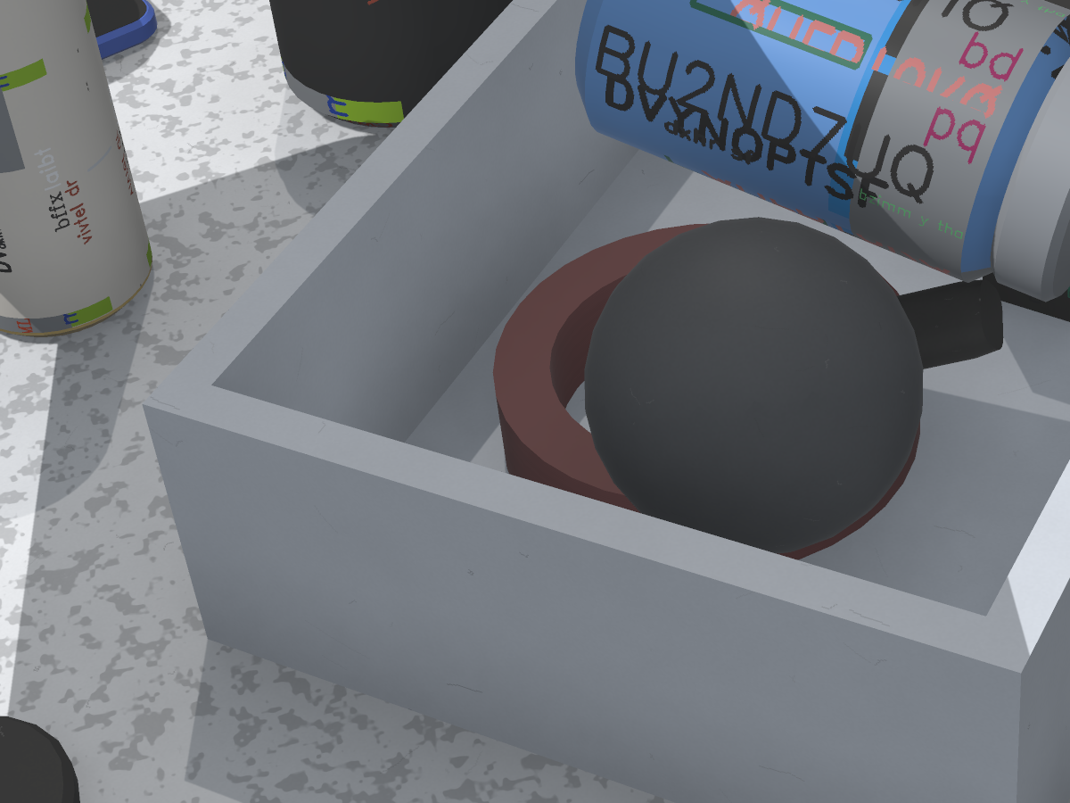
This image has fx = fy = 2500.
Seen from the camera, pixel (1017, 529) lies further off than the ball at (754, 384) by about 3.2 inches.
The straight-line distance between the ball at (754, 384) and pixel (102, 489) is 8.0 inches.
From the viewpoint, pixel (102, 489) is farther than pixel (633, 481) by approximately 4.2 inches.
